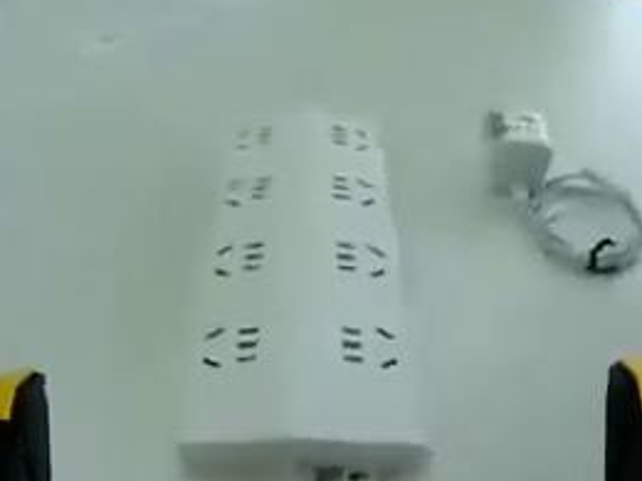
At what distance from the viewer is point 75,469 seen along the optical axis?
0.181 m

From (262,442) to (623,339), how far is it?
0.178 metres

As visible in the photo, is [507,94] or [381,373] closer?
[381,373]

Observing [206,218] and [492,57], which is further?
[492,57]

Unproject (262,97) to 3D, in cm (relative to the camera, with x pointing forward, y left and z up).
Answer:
(37.0, 4.3, 10.4)

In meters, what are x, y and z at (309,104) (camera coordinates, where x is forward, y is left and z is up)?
(0.365, 0.008, 0.097)

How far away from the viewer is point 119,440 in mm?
193

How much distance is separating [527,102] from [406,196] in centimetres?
15.8

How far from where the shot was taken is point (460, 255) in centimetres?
27.0

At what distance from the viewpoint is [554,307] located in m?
0.244

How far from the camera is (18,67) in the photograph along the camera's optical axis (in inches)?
15.71

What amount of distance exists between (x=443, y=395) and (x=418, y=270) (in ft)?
0.234

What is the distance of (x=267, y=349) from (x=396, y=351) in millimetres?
50

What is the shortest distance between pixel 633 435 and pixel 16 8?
0.674 metres

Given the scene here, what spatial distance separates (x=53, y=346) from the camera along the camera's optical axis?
0.220 meters

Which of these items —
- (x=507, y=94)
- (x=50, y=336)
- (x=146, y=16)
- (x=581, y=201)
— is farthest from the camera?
(x=146, y=16)

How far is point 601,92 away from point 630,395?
392 millimetres

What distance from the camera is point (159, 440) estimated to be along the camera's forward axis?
195 mm

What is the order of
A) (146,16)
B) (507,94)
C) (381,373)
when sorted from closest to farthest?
(381,373) < (507,94) < (146,16)

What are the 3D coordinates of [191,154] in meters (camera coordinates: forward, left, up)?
(0.321, 0.082, 0.053)

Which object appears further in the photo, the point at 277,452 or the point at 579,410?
the point at 579,410

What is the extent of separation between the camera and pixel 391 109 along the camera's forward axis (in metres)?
0.364

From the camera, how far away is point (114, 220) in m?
0.278
